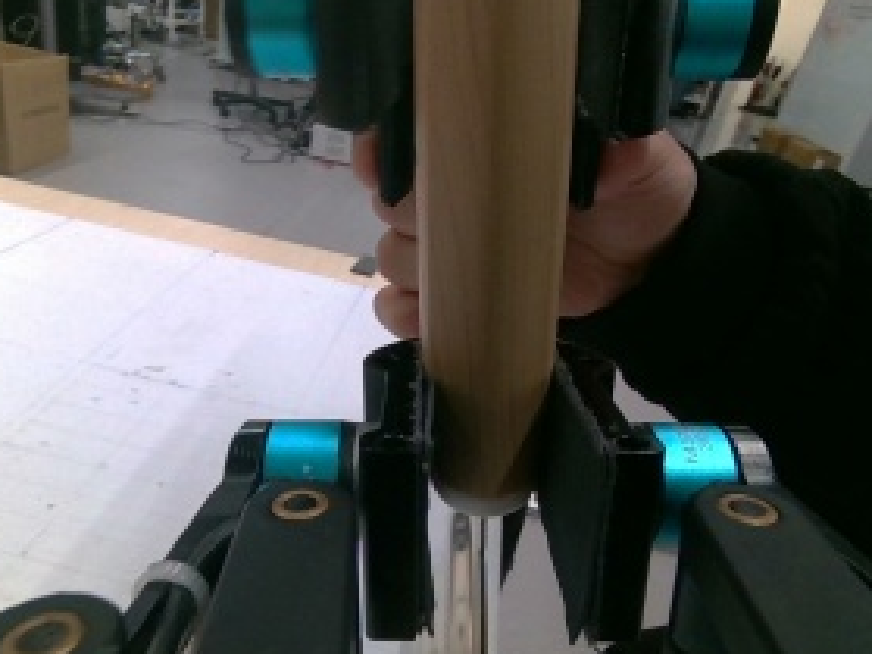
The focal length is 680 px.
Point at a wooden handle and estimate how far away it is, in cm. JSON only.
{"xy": [495, 35], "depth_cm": 7.6}
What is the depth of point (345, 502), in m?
0.072
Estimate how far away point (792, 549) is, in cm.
6.4
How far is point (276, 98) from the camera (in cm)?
376.2
